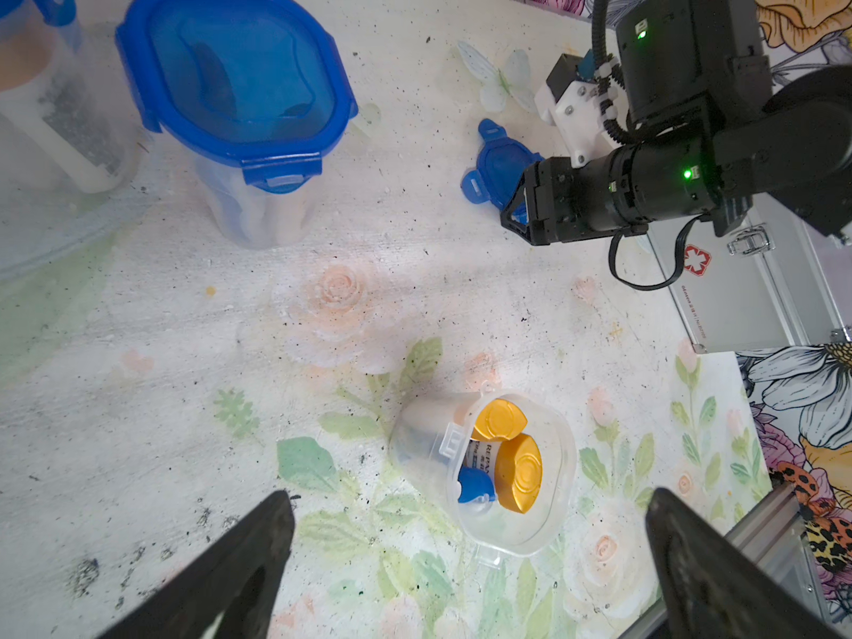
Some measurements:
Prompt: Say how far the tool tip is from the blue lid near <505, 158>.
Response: 36.5cm

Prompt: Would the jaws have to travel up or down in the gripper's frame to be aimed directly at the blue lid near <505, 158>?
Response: up

